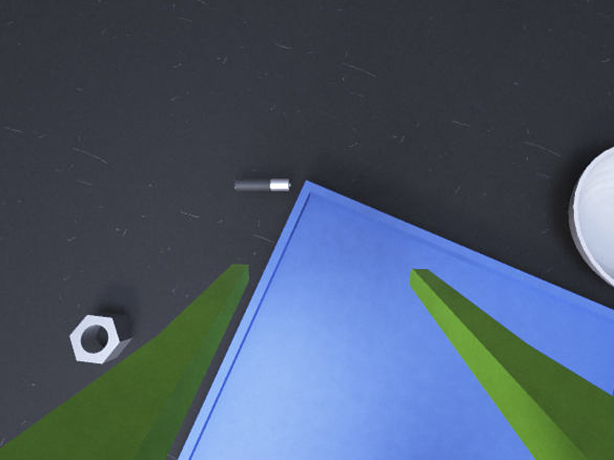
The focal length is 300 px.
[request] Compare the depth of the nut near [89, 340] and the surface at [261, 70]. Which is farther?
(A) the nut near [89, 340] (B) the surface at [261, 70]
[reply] B
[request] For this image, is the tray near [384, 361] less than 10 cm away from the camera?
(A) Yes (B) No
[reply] B
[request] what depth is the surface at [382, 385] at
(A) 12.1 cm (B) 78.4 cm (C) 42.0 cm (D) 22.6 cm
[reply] D
